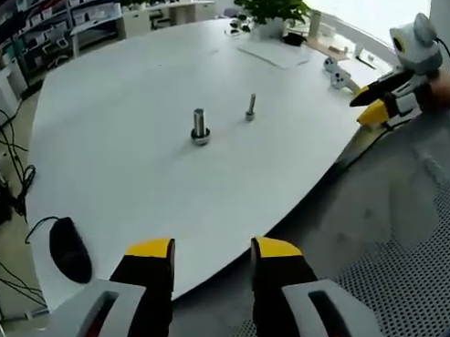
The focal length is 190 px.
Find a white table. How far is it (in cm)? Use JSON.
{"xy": [116, 160], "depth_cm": 33.6}
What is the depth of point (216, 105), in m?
0.443
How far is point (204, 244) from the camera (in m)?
0.243
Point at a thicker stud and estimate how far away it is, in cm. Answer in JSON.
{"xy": [200, 127], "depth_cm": 33.3}
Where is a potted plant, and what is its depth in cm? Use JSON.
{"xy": [276, 1], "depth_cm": 70.4}
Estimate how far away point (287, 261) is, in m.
0.077
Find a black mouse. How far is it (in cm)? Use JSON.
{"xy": [70, 250], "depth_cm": 20.4}
